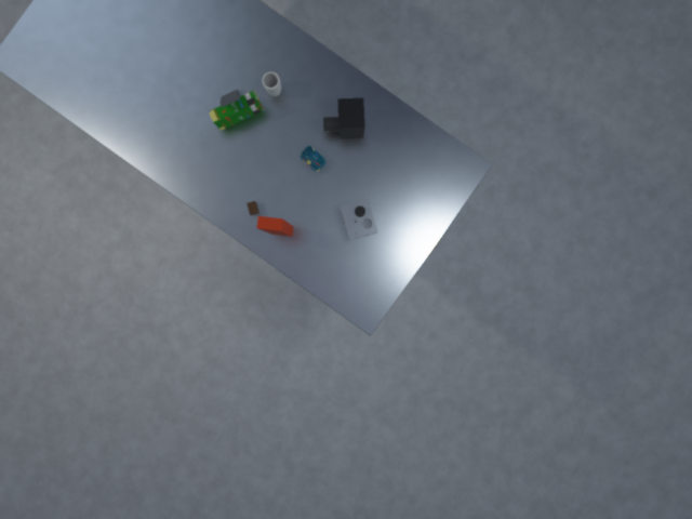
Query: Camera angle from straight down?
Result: About 1 degree
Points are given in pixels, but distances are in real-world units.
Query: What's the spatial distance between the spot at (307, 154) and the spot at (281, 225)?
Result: About 28 centimetres
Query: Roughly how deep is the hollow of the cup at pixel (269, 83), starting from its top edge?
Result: About 5 centimetres
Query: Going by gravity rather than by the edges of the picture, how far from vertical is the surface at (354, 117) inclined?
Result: About 90 degrees
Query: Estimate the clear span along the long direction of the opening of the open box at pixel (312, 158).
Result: About 6 centimetres
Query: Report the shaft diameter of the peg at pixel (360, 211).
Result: About 3 centimetres
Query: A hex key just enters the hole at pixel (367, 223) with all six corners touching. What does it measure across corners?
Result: About 3 centimetres
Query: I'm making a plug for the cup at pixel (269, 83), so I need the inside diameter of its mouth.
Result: About 4 centimetres
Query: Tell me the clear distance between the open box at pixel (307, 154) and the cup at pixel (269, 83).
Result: About 17 centimetres
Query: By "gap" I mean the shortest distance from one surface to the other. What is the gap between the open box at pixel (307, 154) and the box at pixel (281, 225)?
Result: About 17 centimetres
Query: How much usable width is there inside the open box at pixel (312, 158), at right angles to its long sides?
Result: About 4 centimetres
